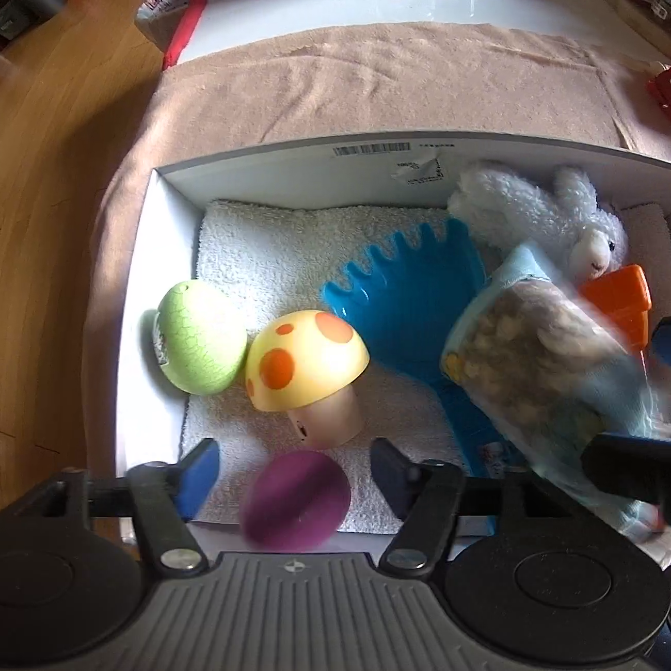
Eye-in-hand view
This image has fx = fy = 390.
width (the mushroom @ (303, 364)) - 51 mm
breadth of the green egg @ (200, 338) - 47 mm
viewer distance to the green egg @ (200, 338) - 172 mm
